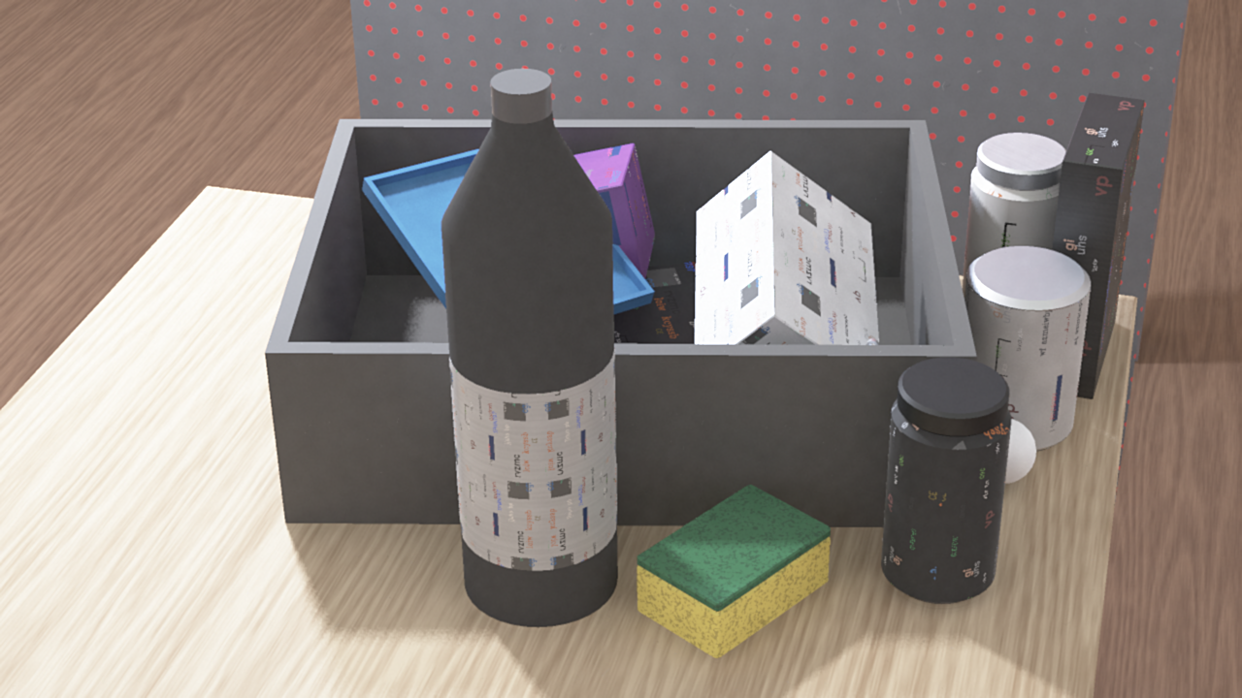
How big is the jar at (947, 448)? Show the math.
Actual span ~ 13.8 cm
Opposite edges: (932, 602), (957, 358)
Span in pixels = sqrt((957 - 932)**2 + (602 - 358)**2) = 245 px
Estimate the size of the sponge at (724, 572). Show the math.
Actual span ~ 10.5 cm
Opposite edges: (656, 621), (807, 515)
Span in pixels = sqrt((807 - 656)**2 + (621 - 515)**2) = 184 px
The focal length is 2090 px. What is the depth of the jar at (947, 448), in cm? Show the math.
Depth = focal length * actual span / span in pixels = 2090 * 13.8 / 245 = 117.7 cm
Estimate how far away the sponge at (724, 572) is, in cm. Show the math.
Depth = focal length * actual span / span in pixels = 2090 * 10.5 / 184 = 119.3 cm
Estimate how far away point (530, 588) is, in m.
1.15
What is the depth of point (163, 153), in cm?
332.6
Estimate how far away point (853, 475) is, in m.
1.21
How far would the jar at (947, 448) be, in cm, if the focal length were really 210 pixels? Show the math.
Depth = focal length * actual span / span in pixels = 210 * 13.8 / 245 = 11.8 cm
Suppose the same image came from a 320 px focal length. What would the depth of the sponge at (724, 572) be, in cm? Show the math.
Depth = focal length * actual span / span in pixels = 320 * 10.5 / 184 = 18.3 cm
